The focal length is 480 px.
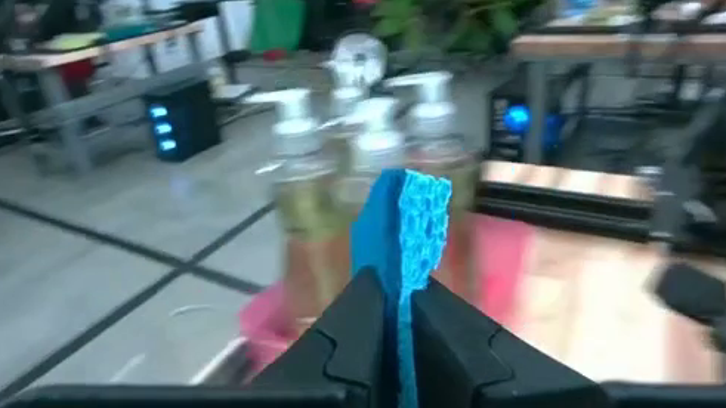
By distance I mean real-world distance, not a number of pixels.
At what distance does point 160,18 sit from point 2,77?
44.70 inches

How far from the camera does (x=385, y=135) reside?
295 millimetres

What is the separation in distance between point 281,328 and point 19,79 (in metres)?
3.62

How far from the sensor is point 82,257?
93.35 inches

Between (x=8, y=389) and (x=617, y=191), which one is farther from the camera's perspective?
(x=8, y=389)

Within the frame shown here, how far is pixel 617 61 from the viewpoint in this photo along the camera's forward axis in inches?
62.45

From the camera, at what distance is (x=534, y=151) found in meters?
1.93

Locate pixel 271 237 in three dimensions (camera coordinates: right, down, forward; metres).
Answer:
(-0.463, 0.168, 2.403)

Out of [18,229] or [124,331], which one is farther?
[18,229]

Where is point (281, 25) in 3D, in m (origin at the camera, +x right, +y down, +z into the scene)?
(-0.860, -1.879, 5.038)

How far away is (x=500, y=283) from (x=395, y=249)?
0.36 meters

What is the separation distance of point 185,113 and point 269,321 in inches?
126.31

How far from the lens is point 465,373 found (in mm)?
63

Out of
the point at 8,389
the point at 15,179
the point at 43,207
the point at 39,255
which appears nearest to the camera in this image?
the point at 8,389

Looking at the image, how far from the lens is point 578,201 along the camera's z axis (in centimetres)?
62.8

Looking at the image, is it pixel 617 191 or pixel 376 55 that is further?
pixel 376 55

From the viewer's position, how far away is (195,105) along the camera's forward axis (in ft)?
11.04

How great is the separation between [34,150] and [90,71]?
28.91 inches

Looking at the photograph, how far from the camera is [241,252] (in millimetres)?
2295

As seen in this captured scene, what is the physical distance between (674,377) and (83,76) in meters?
3.61

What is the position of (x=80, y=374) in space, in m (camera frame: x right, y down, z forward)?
(-1.004, 0.608, 1.655)

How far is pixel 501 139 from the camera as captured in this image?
8.090 ft

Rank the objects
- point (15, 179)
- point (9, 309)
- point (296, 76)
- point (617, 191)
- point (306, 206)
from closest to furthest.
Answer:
point (306, 206) → point (617, 191) → point (9, 309) → point (15, 179) → point (296, 76)
